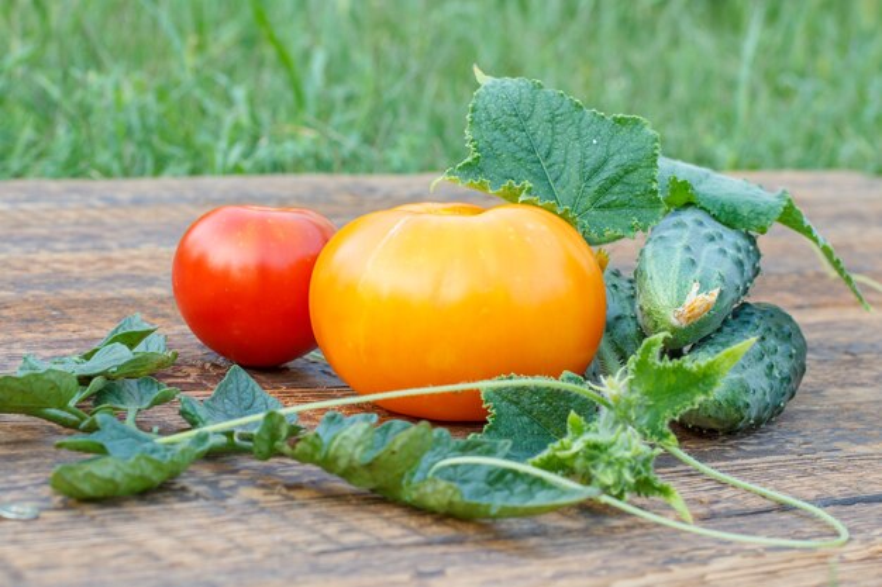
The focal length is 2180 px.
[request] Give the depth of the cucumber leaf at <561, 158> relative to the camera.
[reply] 77.8 cm.
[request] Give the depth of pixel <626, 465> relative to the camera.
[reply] 64.8 cm.
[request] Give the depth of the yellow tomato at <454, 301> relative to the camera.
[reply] 72.3 cm.
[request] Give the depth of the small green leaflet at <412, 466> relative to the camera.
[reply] 64.3 cm.
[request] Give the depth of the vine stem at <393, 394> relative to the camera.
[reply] 67.7 cm.
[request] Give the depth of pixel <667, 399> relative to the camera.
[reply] 66.2 cm.
